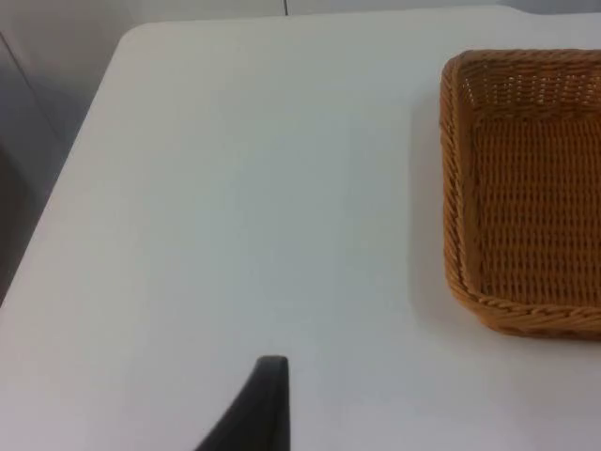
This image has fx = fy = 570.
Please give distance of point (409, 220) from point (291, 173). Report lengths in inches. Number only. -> 5.0
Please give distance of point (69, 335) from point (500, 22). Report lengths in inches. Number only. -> 23.0
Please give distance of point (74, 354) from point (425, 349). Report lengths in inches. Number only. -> 10.6
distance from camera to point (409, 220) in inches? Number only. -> 20.1
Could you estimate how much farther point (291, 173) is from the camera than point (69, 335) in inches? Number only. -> 3.8
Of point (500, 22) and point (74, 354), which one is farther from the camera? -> point (500, 22)
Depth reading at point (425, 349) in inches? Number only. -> 17.0
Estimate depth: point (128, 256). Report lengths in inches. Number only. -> 20.1
